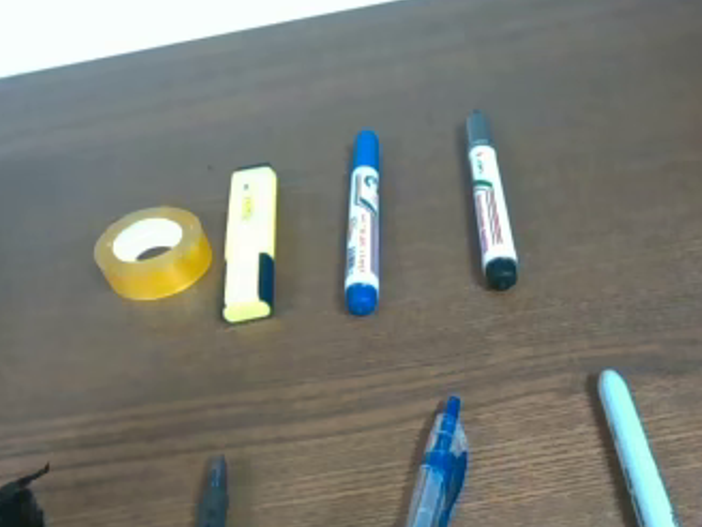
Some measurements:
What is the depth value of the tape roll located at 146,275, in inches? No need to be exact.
14
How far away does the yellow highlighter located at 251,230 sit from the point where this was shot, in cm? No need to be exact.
36
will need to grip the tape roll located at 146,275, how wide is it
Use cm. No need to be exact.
5
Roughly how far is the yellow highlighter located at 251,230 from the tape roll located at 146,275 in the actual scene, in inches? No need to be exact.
2
